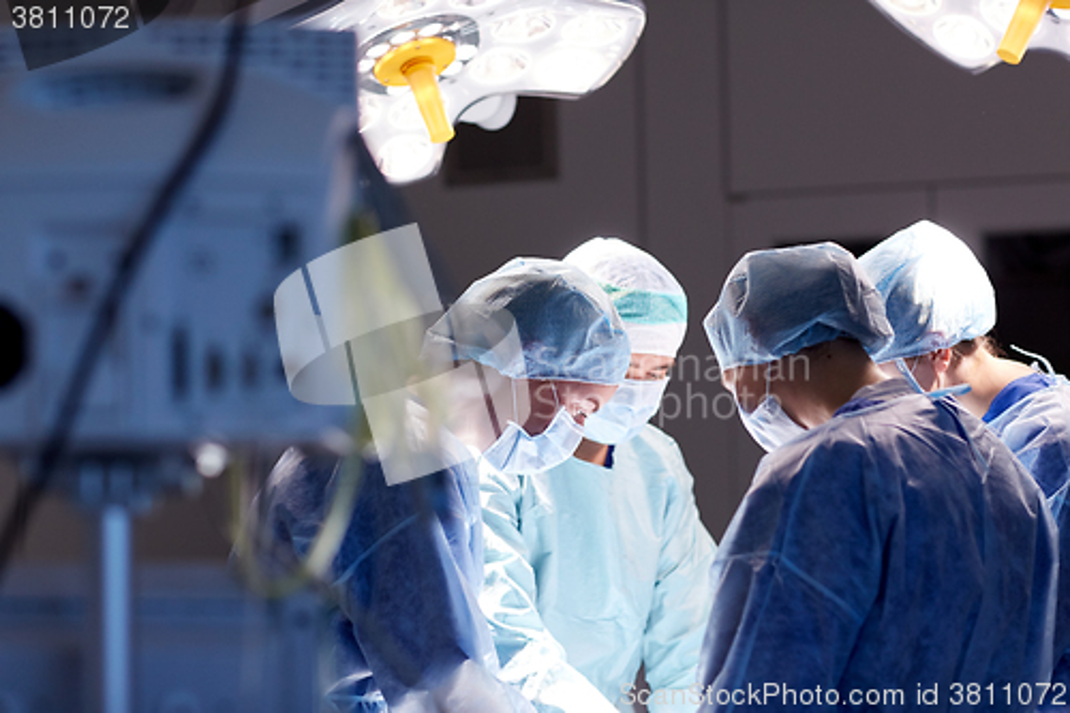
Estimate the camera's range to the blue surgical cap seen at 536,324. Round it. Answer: 2.2 m
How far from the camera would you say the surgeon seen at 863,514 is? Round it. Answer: 1.9 m
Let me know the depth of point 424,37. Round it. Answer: 2.0 m
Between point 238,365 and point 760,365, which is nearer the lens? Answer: Point 238,365
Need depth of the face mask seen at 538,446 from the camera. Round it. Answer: 2.3 m
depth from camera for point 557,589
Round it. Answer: 2.6 m
